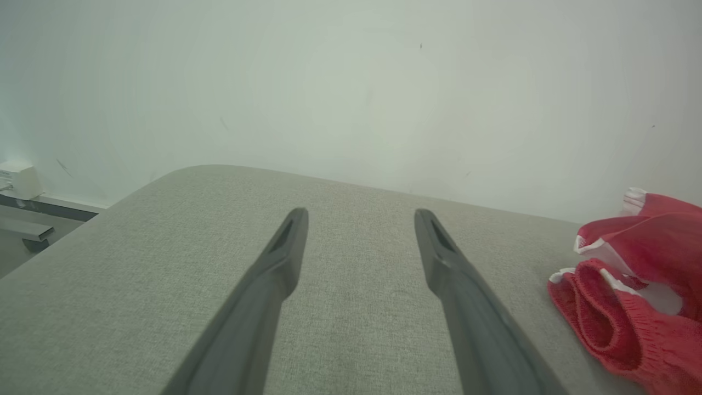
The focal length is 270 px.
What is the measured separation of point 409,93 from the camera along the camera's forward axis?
1.826 feet

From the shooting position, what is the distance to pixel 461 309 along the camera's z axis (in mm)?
68

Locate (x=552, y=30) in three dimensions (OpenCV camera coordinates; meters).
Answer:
(0.390, -0.305, 0.493)

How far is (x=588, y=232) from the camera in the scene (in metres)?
0.241

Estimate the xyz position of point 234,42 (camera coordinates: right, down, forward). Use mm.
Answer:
(-231, -295, 529)

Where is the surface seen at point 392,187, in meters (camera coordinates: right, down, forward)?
(0.105, -0.005, 0.652)

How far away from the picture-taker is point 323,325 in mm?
214

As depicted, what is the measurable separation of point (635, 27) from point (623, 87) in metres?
0.116

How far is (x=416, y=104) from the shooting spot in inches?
22.28

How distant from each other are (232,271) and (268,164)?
423mm

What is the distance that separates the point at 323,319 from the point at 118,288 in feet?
0.584

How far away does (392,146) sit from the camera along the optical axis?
1.996 ft

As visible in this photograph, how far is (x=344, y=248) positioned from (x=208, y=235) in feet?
0.490

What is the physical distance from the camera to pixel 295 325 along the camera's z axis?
0.210 metres

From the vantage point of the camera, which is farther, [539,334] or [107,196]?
[107,196]

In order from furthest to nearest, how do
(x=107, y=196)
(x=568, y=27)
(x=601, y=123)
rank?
(x=107, y=196), (x=601, y=123), (x=568, y=27)

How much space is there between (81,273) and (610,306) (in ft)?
1.493

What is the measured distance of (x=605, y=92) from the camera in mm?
539

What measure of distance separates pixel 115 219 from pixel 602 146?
0.912 metres

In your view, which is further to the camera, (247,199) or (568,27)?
(568,27)

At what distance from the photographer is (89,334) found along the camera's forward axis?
183 millimetres

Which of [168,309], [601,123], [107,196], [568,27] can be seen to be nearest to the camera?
[168,309]
